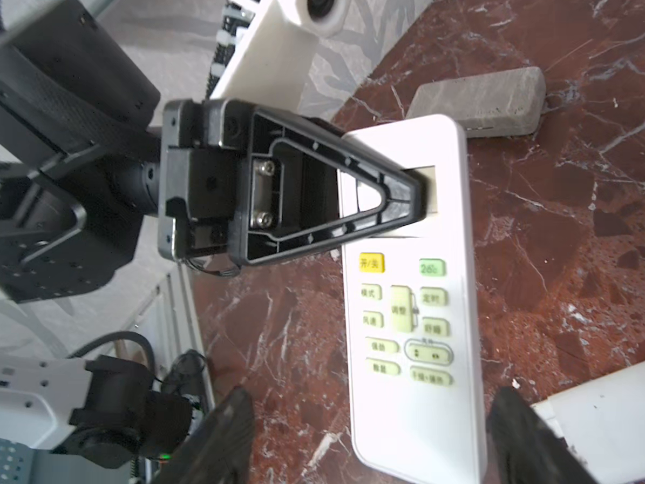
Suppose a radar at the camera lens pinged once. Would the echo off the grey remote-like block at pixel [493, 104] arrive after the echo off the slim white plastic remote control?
Yes

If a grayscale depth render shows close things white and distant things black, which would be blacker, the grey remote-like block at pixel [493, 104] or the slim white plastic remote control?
The grey remote-like block

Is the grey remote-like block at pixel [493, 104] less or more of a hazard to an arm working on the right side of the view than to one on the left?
More

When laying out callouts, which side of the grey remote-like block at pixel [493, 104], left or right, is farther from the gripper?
Right

